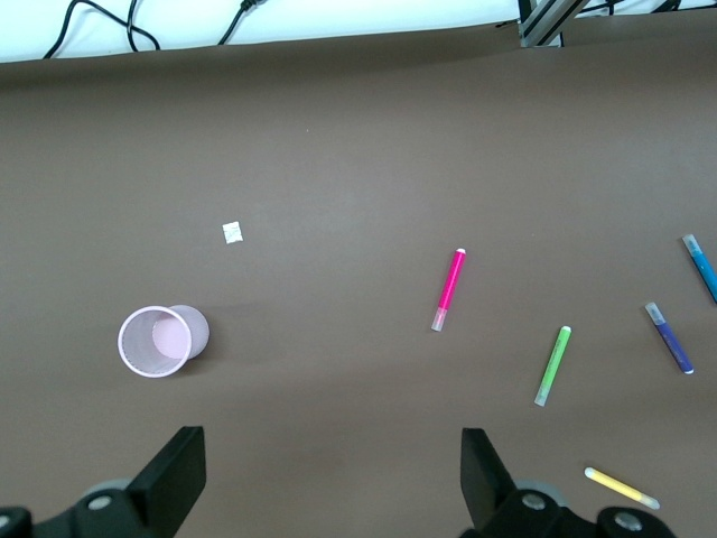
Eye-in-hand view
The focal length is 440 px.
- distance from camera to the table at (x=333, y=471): 655 mm.
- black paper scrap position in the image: Black paper scrap not found.
